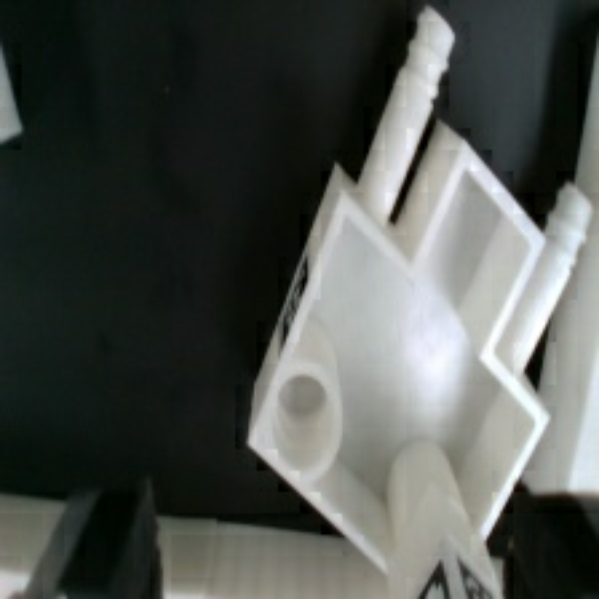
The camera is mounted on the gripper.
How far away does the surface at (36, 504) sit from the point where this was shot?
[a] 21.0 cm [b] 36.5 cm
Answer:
a
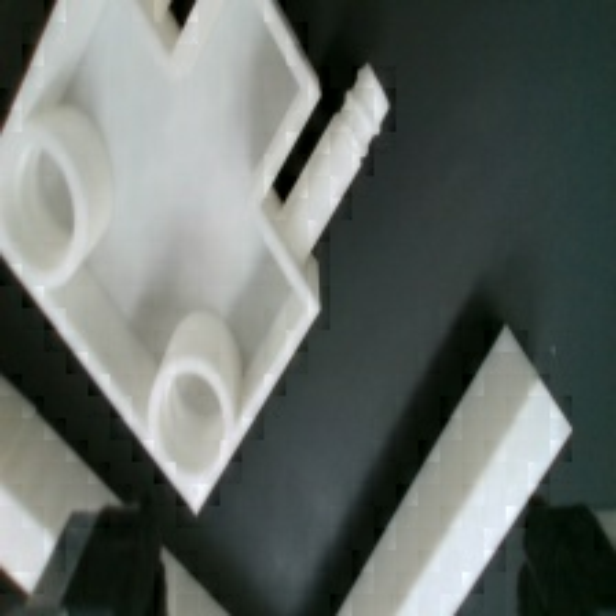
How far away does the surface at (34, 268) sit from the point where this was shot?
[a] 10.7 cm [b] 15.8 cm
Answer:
b
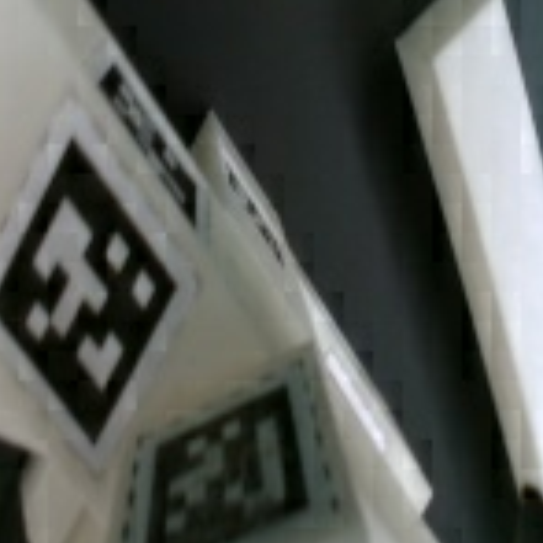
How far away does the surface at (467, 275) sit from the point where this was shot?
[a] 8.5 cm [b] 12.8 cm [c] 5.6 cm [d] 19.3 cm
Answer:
d
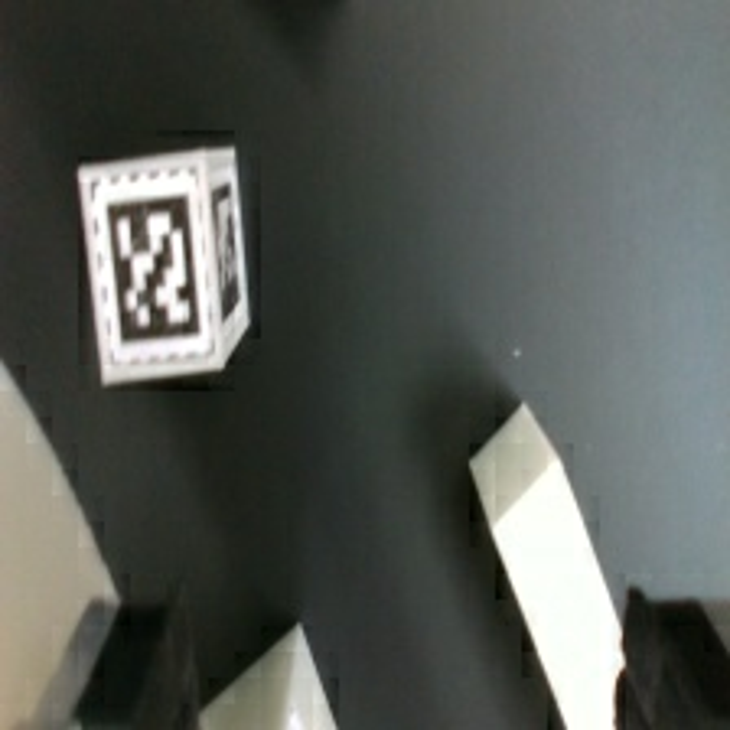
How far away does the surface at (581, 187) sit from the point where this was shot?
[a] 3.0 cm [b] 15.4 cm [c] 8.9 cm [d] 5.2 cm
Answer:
b
